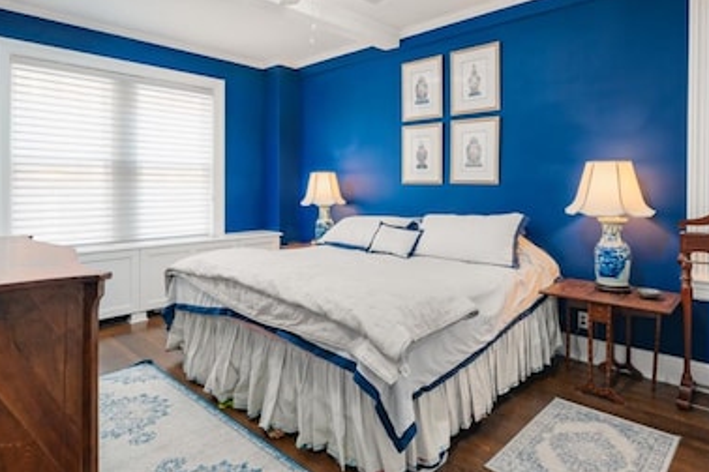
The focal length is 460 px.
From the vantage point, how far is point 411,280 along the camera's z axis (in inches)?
103

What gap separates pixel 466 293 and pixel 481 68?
206 centimetres

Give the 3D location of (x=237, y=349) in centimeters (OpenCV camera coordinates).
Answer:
(-67, 63, 271)

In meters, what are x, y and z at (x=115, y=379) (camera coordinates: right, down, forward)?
(-1.49, 0.87, 2.98)

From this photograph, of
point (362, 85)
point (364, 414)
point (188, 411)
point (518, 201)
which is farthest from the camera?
point (362, 85)

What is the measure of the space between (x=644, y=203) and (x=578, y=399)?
1239mm

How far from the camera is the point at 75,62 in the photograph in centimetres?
379

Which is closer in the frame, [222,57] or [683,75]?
[683,75]

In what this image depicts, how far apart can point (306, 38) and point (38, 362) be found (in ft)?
12.9

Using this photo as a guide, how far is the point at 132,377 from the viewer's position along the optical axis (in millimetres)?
3011

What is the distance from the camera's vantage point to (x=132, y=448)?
2.27 meters

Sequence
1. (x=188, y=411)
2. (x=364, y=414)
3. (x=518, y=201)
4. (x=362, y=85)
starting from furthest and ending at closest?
(x=362, y=85), (x=518, y=201), (x=188, y=411), (x=364, y=414)

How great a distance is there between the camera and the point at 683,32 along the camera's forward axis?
266cm

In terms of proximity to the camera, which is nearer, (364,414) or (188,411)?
(364,414)

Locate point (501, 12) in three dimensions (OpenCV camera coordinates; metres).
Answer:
(1.15, -1.77, 3.40)

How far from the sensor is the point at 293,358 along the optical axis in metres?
2.36

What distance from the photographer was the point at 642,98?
286 centimetres

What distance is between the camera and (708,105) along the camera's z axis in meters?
2.62

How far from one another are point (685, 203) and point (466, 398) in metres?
1.80

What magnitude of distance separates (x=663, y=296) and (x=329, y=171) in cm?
325

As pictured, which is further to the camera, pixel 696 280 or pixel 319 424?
pixel 696 280

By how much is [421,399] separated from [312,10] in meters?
2.73

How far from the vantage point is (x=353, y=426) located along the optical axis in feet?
6.75
